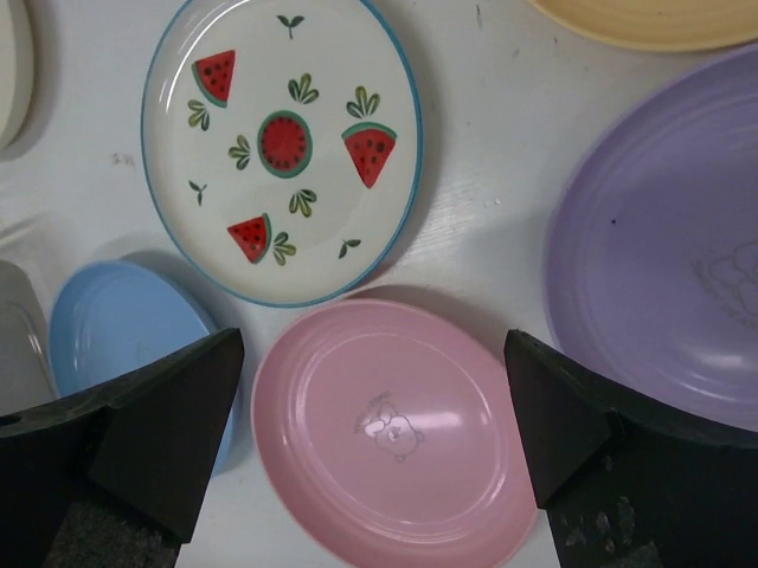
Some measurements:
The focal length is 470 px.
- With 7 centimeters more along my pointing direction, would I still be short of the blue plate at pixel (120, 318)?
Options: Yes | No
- Yes
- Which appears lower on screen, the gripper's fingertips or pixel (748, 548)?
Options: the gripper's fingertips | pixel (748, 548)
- pixel (748, 548)
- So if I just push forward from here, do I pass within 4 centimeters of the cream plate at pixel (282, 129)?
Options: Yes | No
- No
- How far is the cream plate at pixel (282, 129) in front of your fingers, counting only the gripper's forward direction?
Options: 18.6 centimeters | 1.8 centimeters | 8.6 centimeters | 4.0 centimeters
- 18.6 centimeters
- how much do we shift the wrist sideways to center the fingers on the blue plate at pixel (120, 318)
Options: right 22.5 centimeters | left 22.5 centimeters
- left 22.5 centimeters
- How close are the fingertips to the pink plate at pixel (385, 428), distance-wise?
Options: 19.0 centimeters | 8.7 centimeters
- 19.0 centimeters
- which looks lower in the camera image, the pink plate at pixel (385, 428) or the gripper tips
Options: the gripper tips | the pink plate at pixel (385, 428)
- the pink plate at pixel (385, 428)
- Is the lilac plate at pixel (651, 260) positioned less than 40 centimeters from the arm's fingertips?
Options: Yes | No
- Yes
